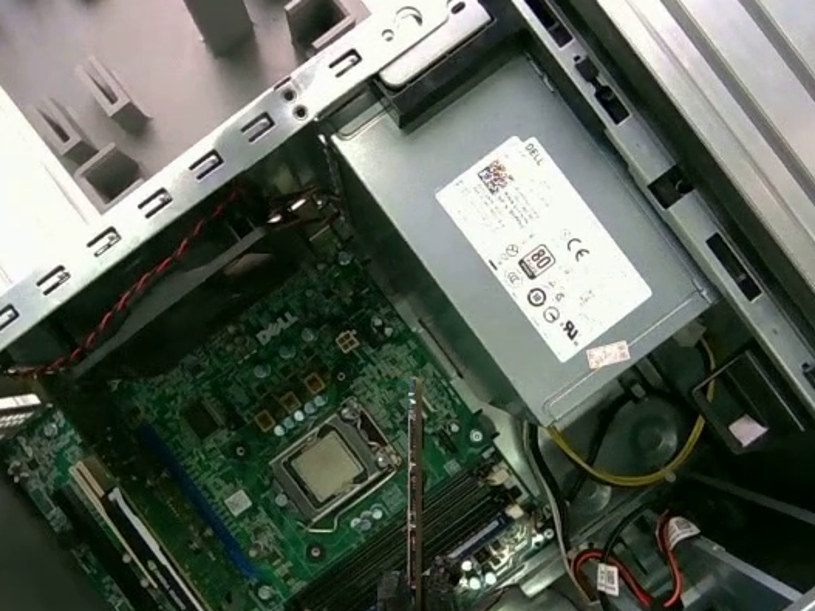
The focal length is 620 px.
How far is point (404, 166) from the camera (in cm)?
22.5
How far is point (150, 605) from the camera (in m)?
0.362
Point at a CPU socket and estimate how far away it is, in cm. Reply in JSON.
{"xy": [342, 460], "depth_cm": 35.9}
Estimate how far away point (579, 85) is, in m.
0.213
